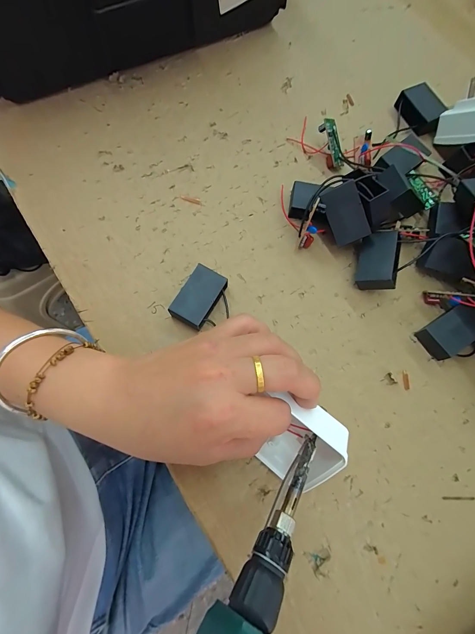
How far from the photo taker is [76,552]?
240 millimetres

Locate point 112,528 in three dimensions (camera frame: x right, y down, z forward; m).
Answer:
(-0.126, 0.213, 0.287)

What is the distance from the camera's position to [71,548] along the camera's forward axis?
0.783 feet

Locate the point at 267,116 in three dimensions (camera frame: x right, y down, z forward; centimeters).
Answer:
(3.2, -21.2, 30.2)

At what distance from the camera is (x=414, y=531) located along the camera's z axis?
0.205 m

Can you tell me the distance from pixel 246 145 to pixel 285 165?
4.5cm

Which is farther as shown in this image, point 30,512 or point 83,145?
point 83,145

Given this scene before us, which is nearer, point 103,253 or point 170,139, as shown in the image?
point 103,253

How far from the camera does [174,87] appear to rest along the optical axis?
1.025 feet

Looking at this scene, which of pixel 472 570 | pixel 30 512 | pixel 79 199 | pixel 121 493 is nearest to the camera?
pixel 30 512

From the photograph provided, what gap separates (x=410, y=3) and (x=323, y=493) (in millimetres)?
573

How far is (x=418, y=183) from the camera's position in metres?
0.273

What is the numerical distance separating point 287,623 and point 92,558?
169mm

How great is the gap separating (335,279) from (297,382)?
141 millimetres

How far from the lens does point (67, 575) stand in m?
0.232

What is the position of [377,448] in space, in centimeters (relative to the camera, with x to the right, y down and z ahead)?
(10.7, 10.1, 21.9)

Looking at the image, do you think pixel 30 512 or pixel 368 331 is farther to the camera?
pixel 368 331

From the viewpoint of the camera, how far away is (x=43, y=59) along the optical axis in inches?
11.11

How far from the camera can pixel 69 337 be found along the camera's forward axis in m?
0.202

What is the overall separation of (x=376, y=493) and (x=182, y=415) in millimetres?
169

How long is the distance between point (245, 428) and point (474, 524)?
0.203 metres

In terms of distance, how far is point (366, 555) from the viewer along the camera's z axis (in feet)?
0.655

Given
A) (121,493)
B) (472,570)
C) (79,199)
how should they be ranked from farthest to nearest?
(121,493) > (79,199) > (472,570)
